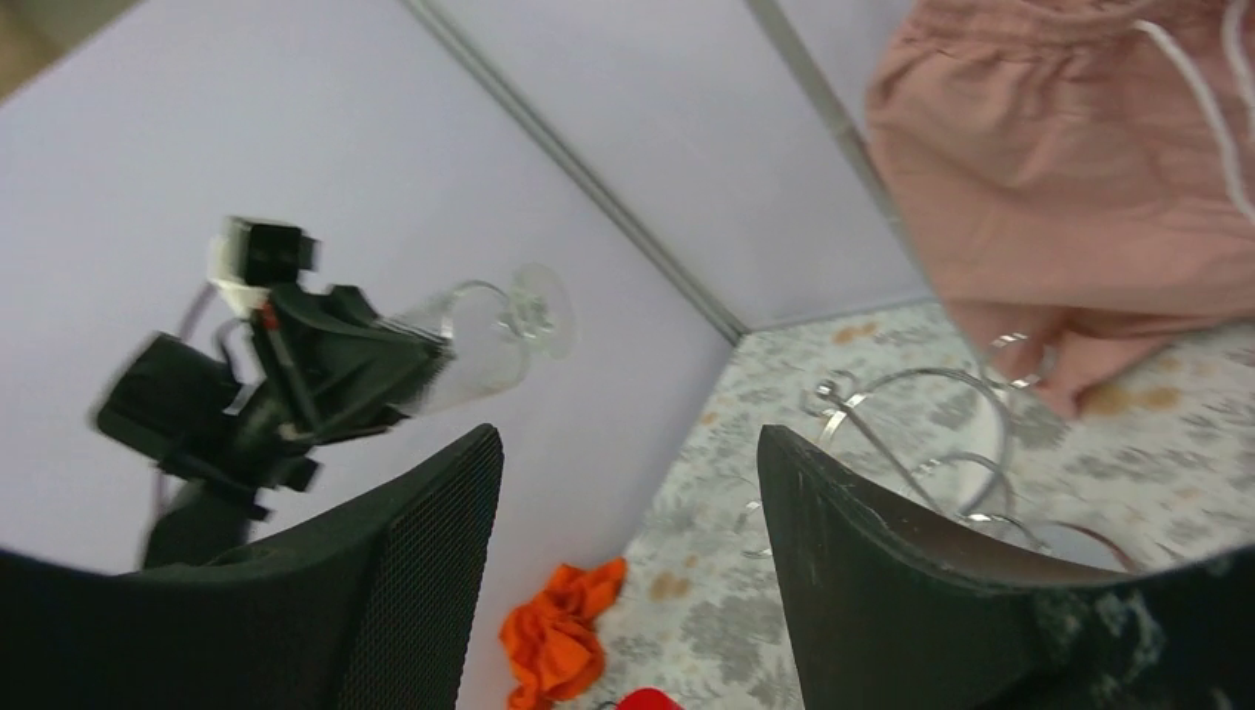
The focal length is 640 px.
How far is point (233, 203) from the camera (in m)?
0.779
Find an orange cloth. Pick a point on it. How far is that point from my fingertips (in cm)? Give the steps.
Where the fingertips would meet: at (630, 441), depth ≈ 14.9 cm
Orange cloth: at (551, 644), depth ≈ 87.1 cm
Ahead = object depth - fingertip depth = 87.1 - 14.9 = 72.2 cm
Right of the fingertips ≈ -11.2 cm
Down from the fingertips ≈ 36.7 cm
Total distance = √(ahead² + right² + down²) = √(72.2² + (-11.2)² + 36.7²) = 81.8 cm
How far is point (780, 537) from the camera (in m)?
0.127
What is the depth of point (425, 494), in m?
0.098
